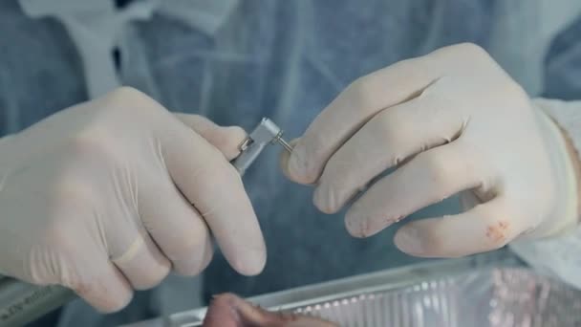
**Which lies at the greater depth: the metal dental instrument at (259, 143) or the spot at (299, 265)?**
the spot at (299, 265)

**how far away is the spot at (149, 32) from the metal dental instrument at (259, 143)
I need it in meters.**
0.136 metres

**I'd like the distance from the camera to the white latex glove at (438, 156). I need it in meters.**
0.578 metres

